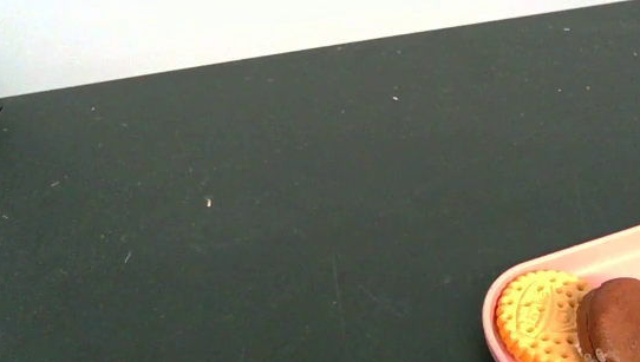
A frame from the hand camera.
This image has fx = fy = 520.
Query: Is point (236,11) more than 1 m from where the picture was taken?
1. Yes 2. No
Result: 2.
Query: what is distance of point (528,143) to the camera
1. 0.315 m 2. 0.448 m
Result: 1.
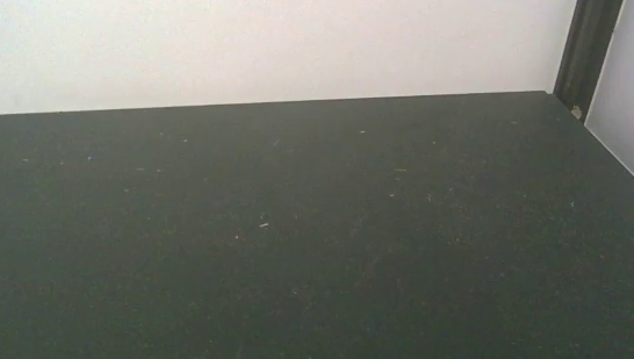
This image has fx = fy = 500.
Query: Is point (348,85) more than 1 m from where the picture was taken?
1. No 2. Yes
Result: 1.
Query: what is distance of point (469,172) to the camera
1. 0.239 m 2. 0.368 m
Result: 2.
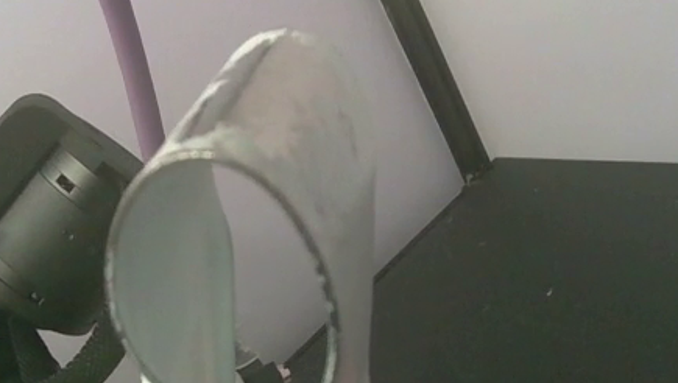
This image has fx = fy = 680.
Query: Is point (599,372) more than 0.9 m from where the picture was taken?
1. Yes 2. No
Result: 2.
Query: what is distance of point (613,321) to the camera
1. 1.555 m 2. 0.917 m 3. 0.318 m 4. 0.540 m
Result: 4.
